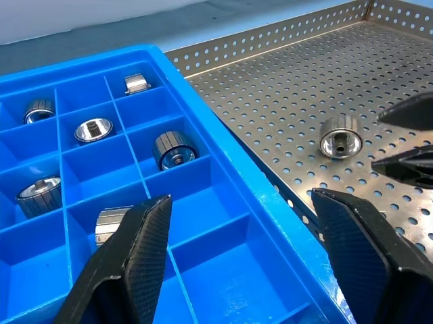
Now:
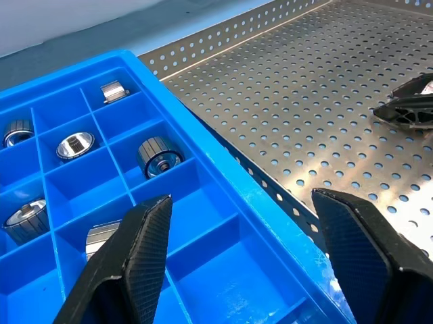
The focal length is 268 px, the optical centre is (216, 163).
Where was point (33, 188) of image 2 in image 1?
[49, 166]
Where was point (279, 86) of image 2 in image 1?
[297, 98]
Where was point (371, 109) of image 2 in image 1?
[387, 131]
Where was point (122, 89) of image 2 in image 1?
[144, 82]
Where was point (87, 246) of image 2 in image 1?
[97, 226]
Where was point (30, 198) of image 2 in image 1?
[45, 175]
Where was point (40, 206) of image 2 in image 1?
[54, 184]
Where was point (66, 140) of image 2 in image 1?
[85, 124]
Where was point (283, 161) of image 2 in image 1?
[295, 171]
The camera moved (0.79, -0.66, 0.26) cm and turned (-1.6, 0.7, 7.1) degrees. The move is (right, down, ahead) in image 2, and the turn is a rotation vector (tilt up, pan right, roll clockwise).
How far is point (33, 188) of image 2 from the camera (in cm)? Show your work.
In image 1: (49, 166)
Lens distortion: small
Corrected for the turn = (49, 166) rotated by (1.6, -0.7, -7.1) degrees = (46, 179)
Disparity in x = 46 - 33 = 13 px
Pixels from centre = 46 - 216 = -170 px
Depth = (focal length · move right - pixels from centre · move ahead) / disparity = (268 · 0.79 - (-170) · 0.26) / 13 = (211.72 - (-44.2)) / 13 = 255.92 / 13 = 19.7 cm
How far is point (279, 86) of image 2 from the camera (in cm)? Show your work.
In image 1: (297, 98)
Lens distortion: small
Corrected for the turn = (297, 98) rotated by (1.6, -0.7, -7.1) degrees = (285, 81)
Disparity in x = 285 - 279 = 6 px, too small to triangulate
Estimated depth ≈ 32.0 cm
